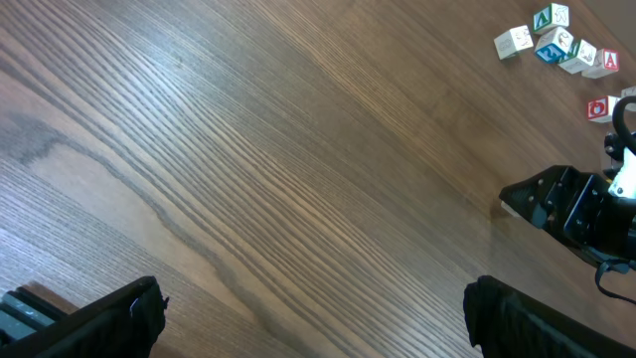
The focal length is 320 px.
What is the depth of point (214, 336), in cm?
32.3
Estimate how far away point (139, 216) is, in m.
0.31
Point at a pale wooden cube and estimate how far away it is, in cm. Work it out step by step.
Position in the image: (577, 61)
Endpoints: (570, 50), (590, 67)
Span in the image = √((590 - 570)² + (67 - 50)²) = 26 px
Physical span ≈ 3.8 cm
Depth = focal length × physical span / span in the image = 320 × 3.8 / 26 = 46.8 cm
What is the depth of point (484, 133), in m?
0.43
